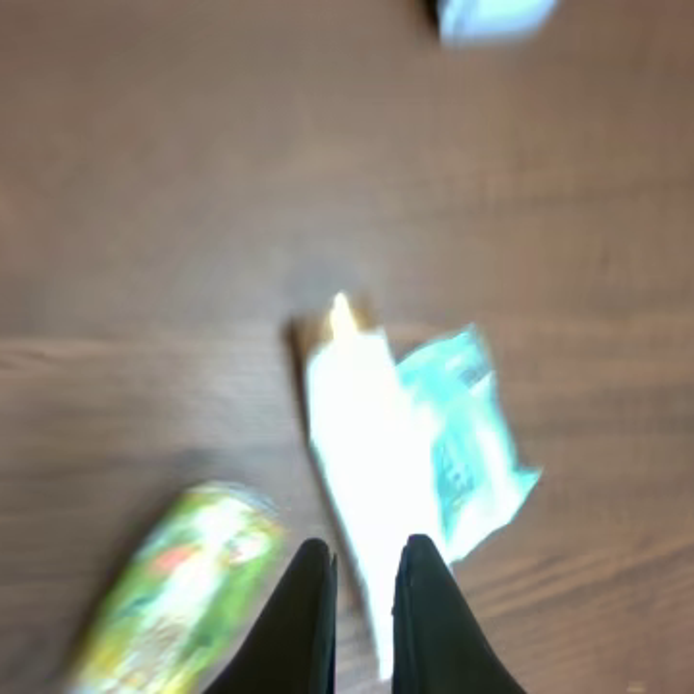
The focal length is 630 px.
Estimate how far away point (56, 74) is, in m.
0.386
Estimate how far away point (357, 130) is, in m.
0.434
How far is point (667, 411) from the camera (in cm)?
47.0
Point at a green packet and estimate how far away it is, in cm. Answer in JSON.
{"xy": [170, 615], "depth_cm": 33.1}
